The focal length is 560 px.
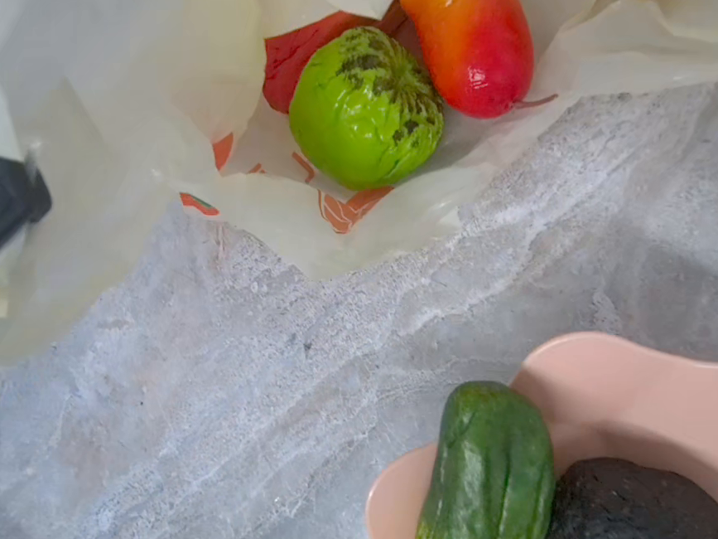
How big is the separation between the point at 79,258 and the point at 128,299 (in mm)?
259

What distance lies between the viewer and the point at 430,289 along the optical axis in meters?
0.302

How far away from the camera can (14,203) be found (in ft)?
0.435

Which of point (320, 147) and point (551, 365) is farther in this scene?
point (320, 147)

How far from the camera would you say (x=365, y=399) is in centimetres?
31.2

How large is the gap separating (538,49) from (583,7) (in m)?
0.026

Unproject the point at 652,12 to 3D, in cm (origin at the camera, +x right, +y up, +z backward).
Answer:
(13.5, 10.8, -25.3)

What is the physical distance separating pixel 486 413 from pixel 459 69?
148 mm

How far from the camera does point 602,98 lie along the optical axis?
27.0cm

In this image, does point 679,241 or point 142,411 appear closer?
point 679,241

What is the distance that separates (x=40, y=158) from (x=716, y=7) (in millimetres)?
272

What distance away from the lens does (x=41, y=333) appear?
161mm

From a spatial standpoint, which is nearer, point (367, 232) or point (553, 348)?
point (553, 348)

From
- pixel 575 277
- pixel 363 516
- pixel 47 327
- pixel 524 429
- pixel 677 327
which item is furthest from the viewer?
pixel 363 516

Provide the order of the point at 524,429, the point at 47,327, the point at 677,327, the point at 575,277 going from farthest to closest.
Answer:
the point at 575,277, the point at 677,327, the point at 524,429, the point at 47,327

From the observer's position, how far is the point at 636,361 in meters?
0.196

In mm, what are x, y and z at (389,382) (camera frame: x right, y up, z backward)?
(18, -60, -306)

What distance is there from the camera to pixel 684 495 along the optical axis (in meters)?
0.192

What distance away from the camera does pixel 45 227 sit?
5.94 inches

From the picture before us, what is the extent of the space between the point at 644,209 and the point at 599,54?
0.072 m

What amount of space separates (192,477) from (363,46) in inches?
10.34

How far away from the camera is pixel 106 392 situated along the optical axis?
1.347 feet

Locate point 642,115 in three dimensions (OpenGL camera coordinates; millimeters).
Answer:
(136, 68, -259)
